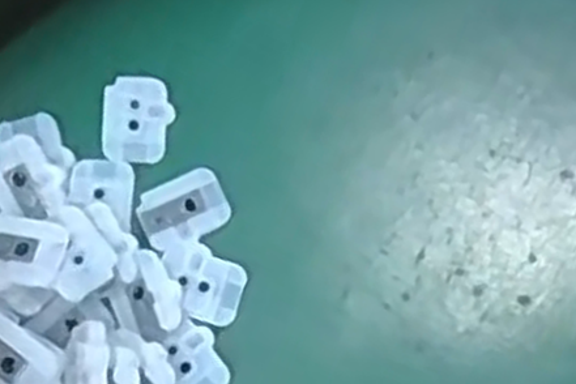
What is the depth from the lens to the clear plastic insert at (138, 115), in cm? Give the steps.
Edges: (139, 76), (139, 164)
True span parallel to the image plane ≈ 2.2 cm
Span in the image = 164 - 76 = 88 px
Focal length ≈ 1010 px
Depth = focal length * true span / span in the image = 1010 * 2.2 / 88 = 25.2 cm
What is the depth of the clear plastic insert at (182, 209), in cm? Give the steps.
Edges: (142, 230), (224, 192)
True span parallel to the image plane ≈ 2.2 cm
Span in the image = sqrt((224 - 142)^2 + (230 - 192)^2) = 90 px
Depth = focal length * true span / span in the image = 1010 * 2.2 / 90 = 24.7 cm
